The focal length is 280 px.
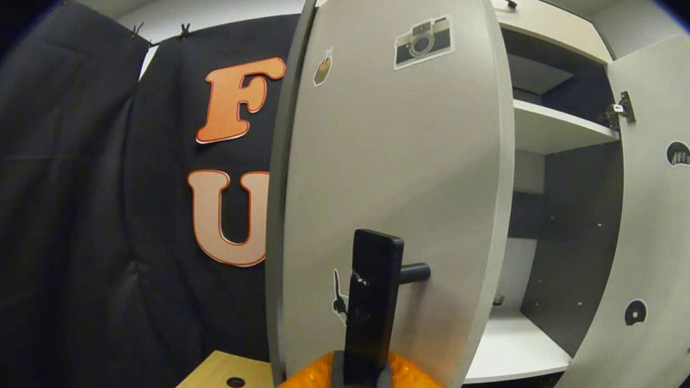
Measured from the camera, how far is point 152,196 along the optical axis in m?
0.703

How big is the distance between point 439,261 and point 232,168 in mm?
631

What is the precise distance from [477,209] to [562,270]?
444mm

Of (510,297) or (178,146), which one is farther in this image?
(178,146)

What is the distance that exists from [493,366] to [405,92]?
15.99 inches

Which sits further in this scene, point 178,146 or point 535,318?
point 178,146

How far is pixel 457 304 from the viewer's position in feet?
0.345

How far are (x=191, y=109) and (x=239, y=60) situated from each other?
0.205m

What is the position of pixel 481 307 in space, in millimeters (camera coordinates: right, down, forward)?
(57, 52, 95)

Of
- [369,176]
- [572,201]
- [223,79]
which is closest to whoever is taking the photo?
[369,176]

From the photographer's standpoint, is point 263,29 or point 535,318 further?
point 263,29

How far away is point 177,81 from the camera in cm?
67.9

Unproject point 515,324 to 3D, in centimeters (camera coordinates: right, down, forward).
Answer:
(33.7, 28.1, 40.6)

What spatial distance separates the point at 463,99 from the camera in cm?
11.5

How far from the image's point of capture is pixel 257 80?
24.50 inches

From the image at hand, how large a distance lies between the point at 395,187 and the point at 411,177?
1.1 cm

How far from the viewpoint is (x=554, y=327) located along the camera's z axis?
0.331m

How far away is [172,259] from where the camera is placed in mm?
728

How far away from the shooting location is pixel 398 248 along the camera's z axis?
0.109 metres

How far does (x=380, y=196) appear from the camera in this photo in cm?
15.2

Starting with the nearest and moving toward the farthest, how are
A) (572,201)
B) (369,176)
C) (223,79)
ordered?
1. (369,176)
2. (572,201)
3. (223,79)

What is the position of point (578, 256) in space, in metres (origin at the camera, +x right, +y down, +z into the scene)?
(0.390, 0.103, 0.326)

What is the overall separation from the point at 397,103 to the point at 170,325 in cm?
97.8
